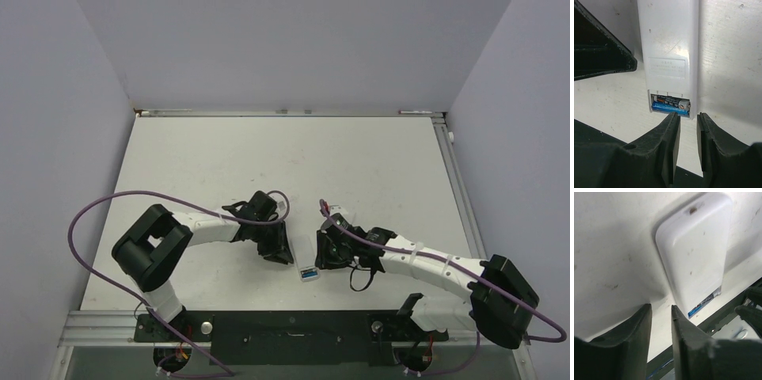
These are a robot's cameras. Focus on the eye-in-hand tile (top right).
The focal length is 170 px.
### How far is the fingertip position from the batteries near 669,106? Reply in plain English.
The gap from the gripper tips to the batteries near 669,106 is around 3.9 cm.

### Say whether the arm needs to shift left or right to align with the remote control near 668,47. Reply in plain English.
The side of the gripper that the remote control near 668,47 is on is the left.

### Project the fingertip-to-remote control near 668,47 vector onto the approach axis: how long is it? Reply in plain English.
The approach depth from the fingertips to the remote control near 668,47 is about 4.9 cm.

